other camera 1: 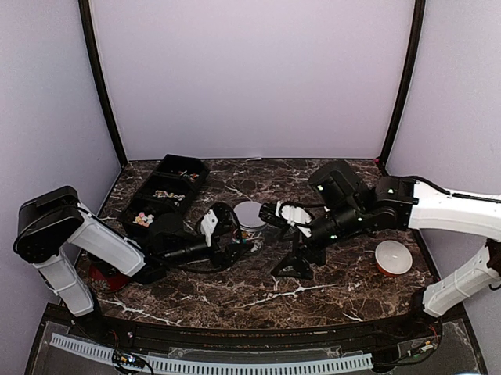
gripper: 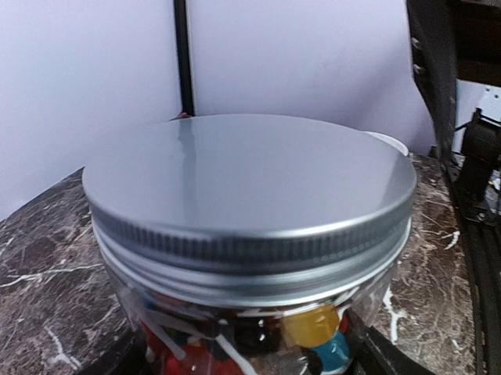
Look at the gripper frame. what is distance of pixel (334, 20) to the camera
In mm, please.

Around 523 mm.

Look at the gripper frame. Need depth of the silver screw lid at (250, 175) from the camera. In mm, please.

Around 57 mm.

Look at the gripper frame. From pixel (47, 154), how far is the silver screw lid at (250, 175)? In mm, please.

Around 578 mm.

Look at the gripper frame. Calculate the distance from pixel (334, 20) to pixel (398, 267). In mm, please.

Around 553 mm.

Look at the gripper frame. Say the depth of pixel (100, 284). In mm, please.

Around 263 mm.

